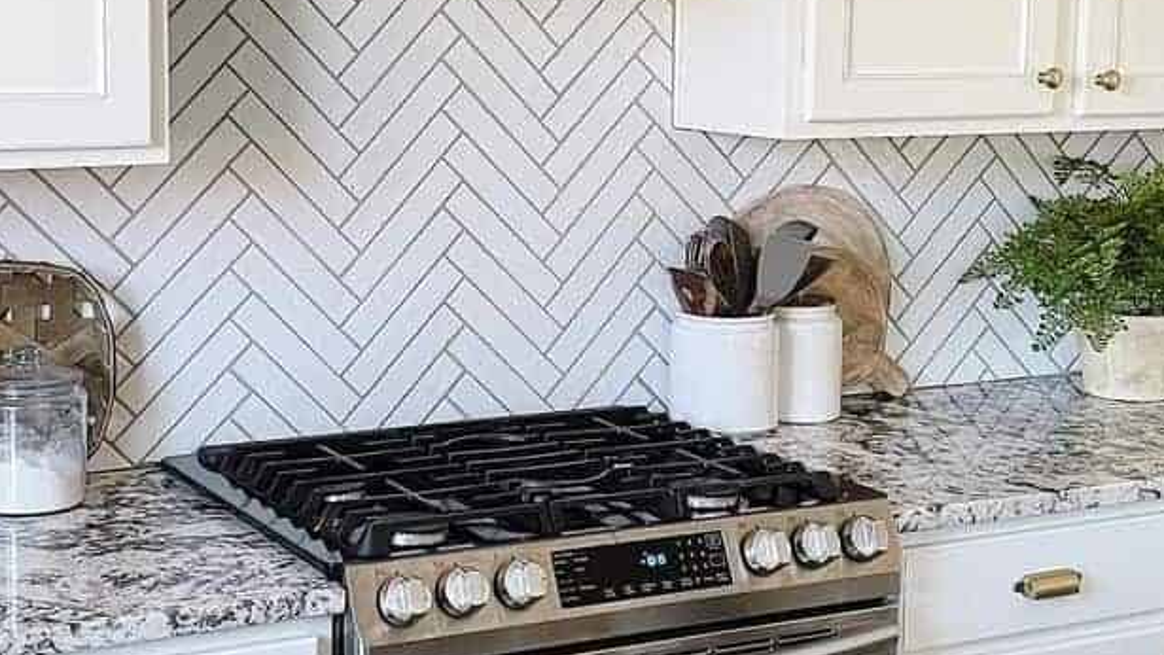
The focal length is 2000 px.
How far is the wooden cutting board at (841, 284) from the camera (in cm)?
330.9
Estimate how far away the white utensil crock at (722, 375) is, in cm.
304.1
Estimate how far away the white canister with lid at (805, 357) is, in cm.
313.7
